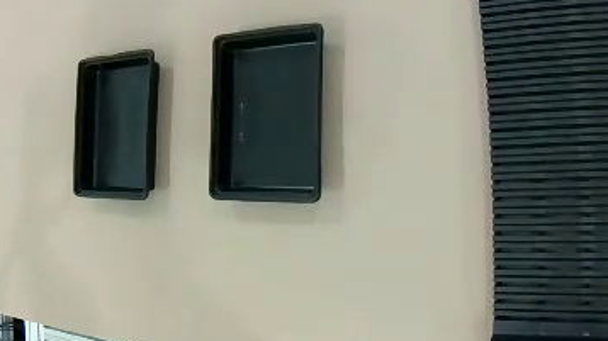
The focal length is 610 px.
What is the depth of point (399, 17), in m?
0.60
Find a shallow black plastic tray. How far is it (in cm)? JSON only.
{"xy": [269, 72], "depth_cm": 67.7}
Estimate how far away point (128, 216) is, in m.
0.80
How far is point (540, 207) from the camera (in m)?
0.51
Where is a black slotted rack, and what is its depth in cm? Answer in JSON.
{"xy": [574, 34], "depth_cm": 48.7}
